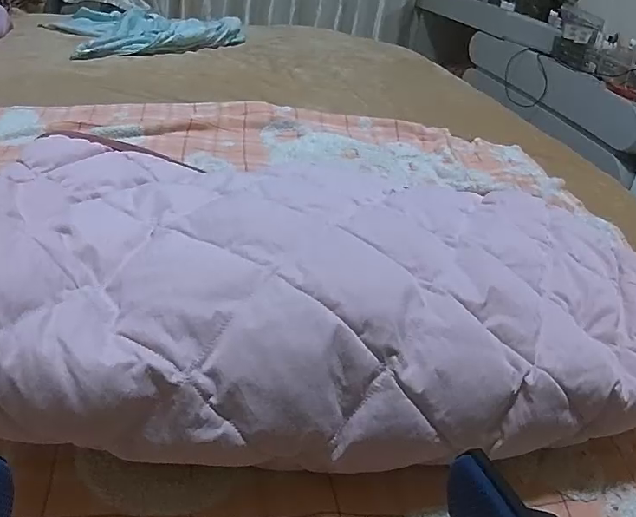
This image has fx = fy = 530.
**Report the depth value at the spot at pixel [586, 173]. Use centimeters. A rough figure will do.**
It's roughly 98 centimeters from the lens.

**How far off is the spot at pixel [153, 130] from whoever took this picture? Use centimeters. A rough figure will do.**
The spot at pixel [153, 130] sits about 72 centimeters away.

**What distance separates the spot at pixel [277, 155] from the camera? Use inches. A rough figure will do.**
The spot at pixel [277, 155] sits about 28 inches away.

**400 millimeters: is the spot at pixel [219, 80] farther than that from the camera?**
yes

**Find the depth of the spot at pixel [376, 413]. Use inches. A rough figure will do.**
The depth is 10 inches.

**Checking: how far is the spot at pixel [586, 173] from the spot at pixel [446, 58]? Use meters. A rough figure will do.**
Around 2.26 meters.

